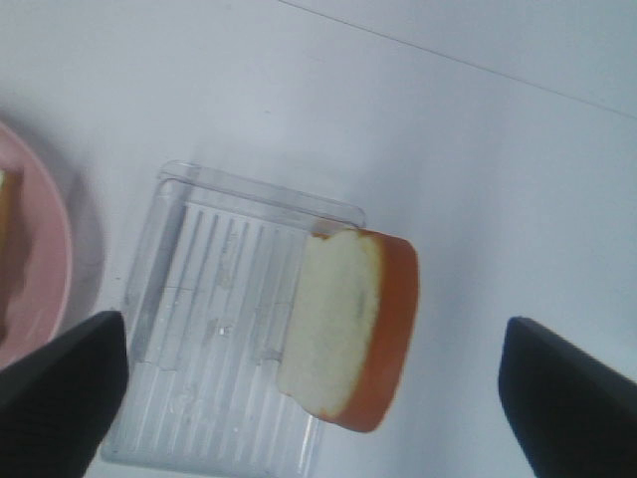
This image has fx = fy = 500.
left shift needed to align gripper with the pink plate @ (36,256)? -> yep
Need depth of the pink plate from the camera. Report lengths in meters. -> 0.313 m
